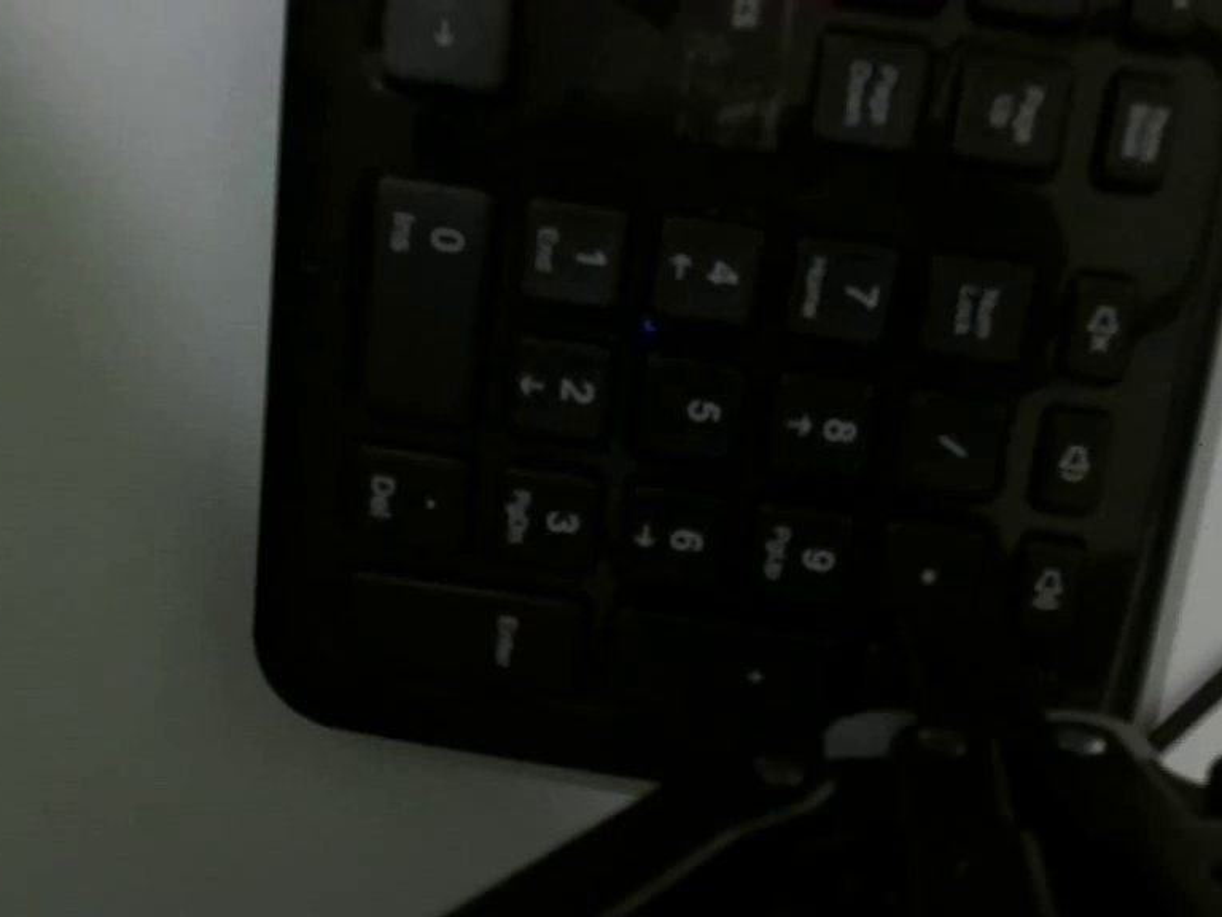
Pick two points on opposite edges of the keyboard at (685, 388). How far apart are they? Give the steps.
Real span ≈ 13.7 cm
Endpoints: (269, 388), (1208, 388)
Span in the image = 1208 − 269 = 939 px
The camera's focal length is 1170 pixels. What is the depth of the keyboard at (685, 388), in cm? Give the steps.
Distance = focal length × real span / span in the image = 1170 × 13.7 / 939 = 17.1 cm
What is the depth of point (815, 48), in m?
0.157
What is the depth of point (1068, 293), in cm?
16.3
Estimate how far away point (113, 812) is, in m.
0.197
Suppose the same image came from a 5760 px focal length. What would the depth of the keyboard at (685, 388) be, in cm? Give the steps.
Distance = focal length × real span / span in the image = 5760 × 13.7 / 939 = 84.0 cm
